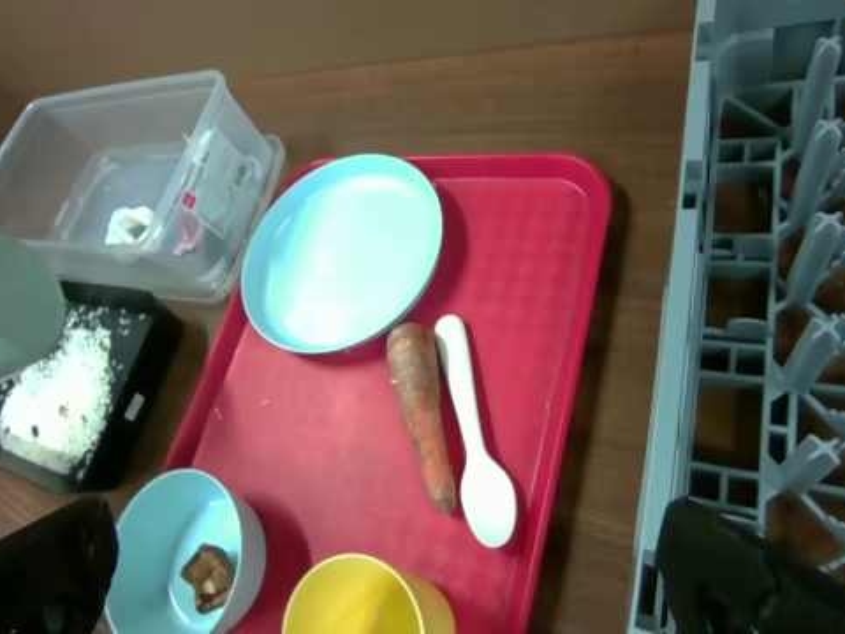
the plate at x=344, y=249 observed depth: 487 mm
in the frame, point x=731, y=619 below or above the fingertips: below
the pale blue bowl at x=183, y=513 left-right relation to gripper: left
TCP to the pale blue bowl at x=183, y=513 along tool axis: 252 mm
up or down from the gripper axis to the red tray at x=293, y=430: down
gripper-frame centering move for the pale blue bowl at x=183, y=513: 153 mm to the left; 238 mm down
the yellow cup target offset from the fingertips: 18 mm to the left; 198 mm down; 148 mm forward
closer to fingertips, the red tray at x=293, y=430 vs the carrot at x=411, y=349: the carrot
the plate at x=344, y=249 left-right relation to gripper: left
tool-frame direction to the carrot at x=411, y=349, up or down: down
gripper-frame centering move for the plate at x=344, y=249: 39 mm to the left; 79 mm down
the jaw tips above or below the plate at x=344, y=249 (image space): below
